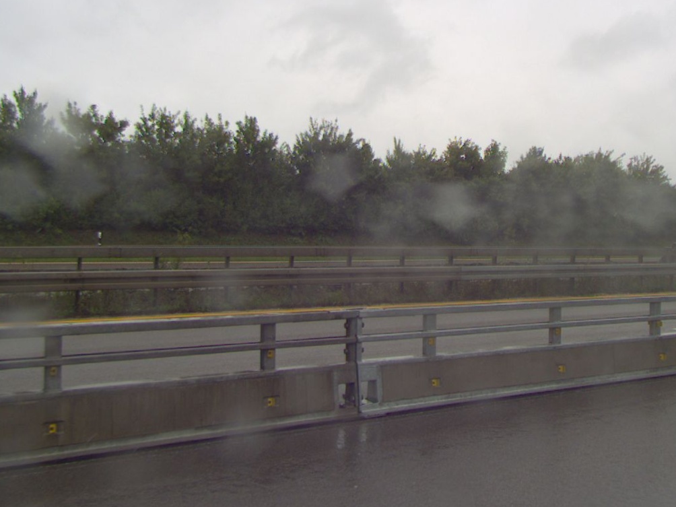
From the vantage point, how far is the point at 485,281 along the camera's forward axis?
631 inches

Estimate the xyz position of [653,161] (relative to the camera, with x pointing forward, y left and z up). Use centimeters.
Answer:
(5674, -2776, 781)

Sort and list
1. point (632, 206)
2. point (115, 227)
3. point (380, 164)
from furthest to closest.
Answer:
point (632, 206) → point (380, 164) → point (115, 227)

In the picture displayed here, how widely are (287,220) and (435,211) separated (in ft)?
36.1

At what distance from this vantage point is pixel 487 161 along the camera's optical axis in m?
48.5

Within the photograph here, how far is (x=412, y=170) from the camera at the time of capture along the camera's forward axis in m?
44.5

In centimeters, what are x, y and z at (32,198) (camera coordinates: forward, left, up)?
(3442, 1544, 269)

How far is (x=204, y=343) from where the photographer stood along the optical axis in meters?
8.42

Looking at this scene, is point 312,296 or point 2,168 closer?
point 312,296

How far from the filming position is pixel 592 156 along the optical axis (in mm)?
53841

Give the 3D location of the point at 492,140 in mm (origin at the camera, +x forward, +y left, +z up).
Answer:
(47984, -11400, 8003)

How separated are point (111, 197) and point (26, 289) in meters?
25.6

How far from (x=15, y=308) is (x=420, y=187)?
36.5m

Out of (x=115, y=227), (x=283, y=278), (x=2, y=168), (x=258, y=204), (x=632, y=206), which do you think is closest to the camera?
(x=283, y=278)

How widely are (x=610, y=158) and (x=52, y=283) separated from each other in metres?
49.8

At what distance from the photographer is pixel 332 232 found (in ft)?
138

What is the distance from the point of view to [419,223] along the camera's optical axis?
1735 inches

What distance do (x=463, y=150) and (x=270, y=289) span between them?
121ft

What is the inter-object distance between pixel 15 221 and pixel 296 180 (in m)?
16.2

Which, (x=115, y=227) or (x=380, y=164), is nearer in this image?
(x=115, y=227)

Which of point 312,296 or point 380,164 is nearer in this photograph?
point 312,296

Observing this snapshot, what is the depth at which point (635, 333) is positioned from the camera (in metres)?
7.07

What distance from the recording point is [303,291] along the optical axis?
535 inches
